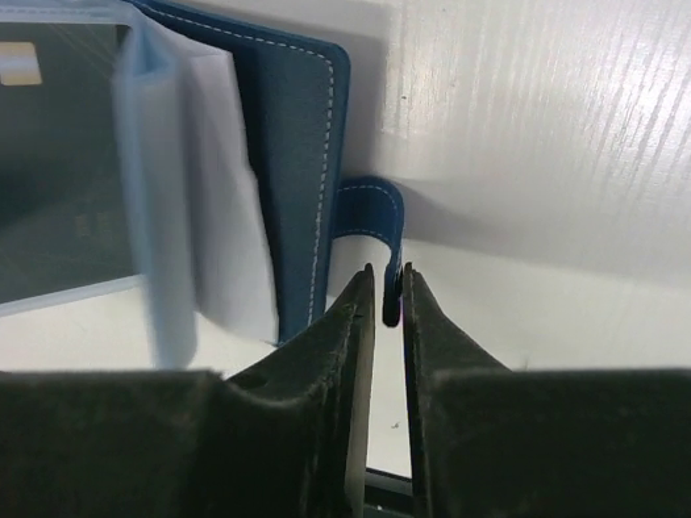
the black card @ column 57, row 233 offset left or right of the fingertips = left 9.5 cm
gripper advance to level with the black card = 1.0 cm
